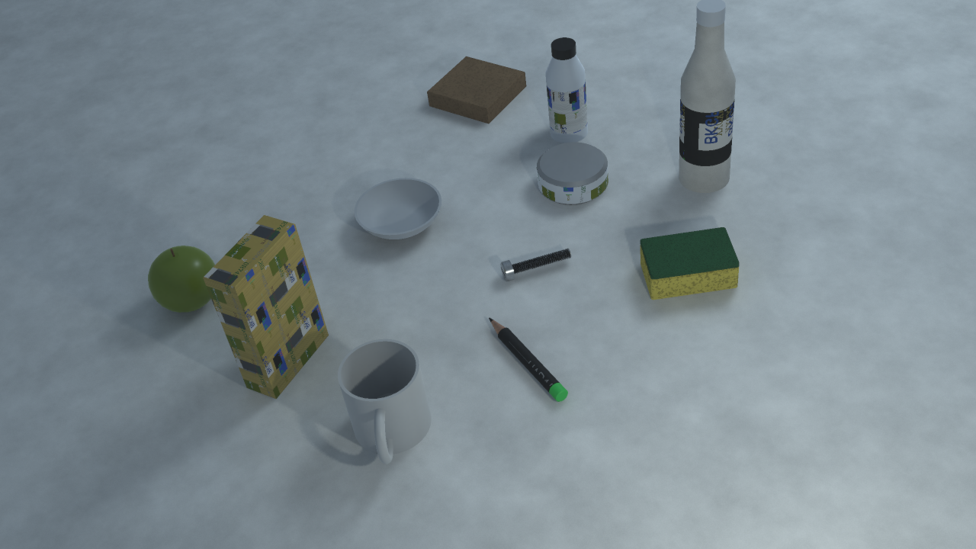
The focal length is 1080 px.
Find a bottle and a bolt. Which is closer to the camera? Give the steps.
Bottle: pixel (566, 93), depth: about 131.7 cm
Bolt: pixel (532, 263), depth: about 119.3 cm
Comparison: 119.3 < 131.7
Closer to the camera: bolt
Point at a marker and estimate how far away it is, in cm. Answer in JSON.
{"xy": [530, 362], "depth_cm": 108.8}
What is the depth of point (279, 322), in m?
1.075
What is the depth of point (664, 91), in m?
1.429
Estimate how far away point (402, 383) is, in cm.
107.9
